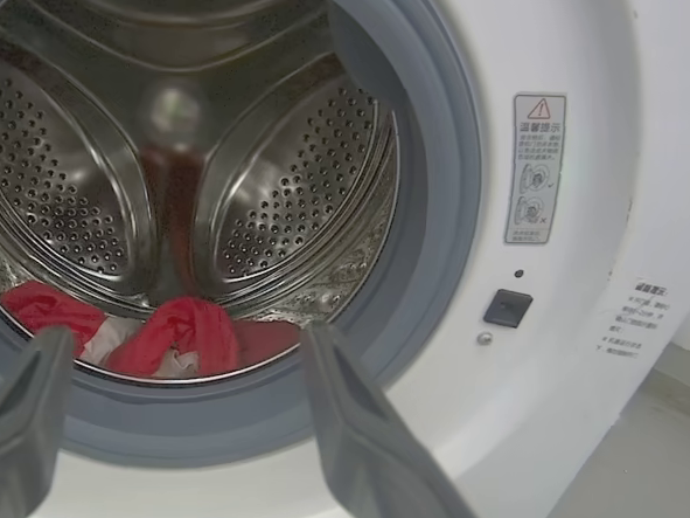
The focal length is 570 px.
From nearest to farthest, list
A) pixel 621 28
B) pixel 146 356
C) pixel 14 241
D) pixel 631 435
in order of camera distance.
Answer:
pixel 621 28, pixel 146 356, pixel 14 241, pixel 631 435

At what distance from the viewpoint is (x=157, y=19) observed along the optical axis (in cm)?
62.2

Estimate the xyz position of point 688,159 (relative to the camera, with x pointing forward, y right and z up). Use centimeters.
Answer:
(34.2, 17.1, 4.9)

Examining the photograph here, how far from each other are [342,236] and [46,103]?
39.9 centimetres

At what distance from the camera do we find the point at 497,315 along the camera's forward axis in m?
0.381

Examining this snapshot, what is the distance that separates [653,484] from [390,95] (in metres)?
1.155

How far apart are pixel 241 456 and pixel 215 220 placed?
0.420 m

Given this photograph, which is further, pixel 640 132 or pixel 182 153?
pixel 182 153

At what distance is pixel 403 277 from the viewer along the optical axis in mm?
369

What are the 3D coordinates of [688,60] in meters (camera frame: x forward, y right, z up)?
(0.319, 0.159, 0.093)

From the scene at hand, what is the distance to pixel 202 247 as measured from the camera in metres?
0.758

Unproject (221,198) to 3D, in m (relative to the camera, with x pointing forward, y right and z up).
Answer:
(0.739, -0.158, 0.080)

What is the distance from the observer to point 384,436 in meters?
0.079

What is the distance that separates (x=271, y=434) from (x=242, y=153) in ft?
1.404

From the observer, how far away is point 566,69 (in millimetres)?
326

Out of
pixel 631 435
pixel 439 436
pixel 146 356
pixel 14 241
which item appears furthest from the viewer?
pixel 631 435

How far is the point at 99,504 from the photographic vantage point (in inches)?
14.88

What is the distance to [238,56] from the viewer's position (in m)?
0.662

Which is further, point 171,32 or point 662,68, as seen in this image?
point 171,32

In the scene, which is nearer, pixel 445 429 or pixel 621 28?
pixel 621 28

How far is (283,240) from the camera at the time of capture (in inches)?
30.31

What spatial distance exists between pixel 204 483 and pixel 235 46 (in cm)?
47.8

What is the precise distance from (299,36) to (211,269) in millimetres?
307
